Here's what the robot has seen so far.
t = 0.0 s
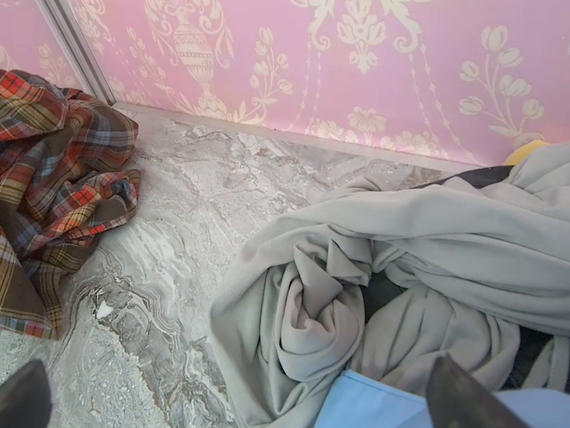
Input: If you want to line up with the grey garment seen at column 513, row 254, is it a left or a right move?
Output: right
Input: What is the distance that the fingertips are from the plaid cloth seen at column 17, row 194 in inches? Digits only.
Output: 16.5
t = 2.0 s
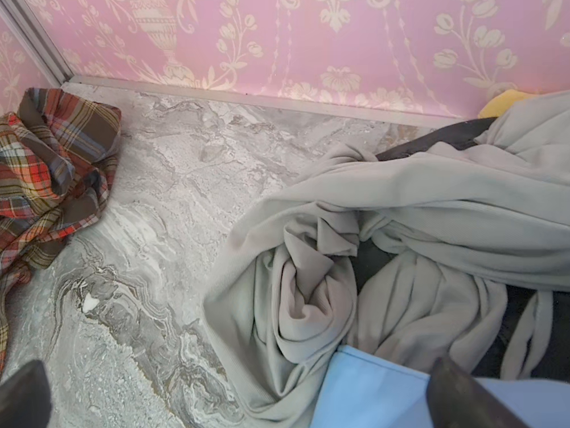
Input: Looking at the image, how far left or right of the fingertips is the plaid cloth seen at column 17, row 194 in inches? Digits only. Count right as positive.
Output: -9.7
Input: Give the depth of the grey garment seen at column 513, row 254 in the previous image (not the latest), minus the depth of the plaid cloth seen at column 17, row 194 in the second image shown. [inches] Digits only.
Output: -7.8
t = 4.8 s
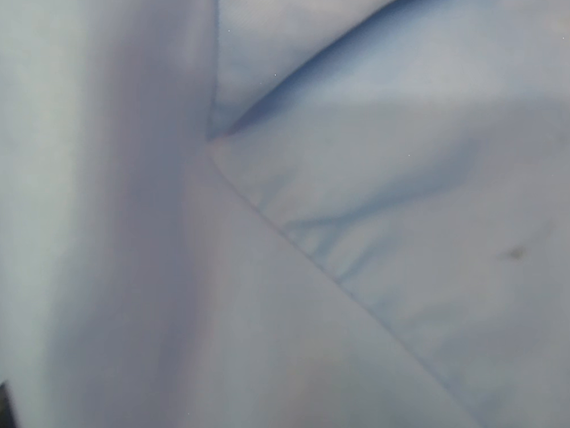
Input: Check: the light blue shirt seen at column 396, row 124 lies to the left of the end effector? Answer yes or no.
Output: no
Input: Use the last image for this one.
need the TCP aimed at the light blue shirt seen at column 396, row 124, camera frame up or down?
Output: up
